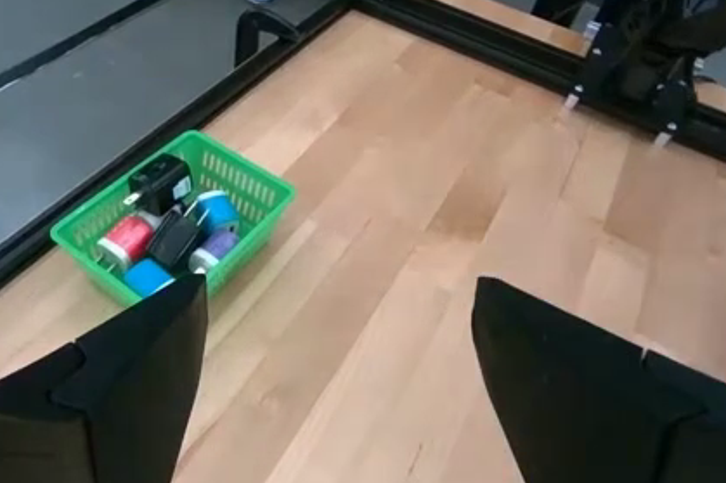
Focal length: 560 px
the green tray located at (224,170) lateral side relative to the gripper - left
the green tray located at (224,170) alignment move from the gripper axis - 63 mm to the left, then 82 mm down
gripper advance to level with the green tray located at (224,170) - 359 mm
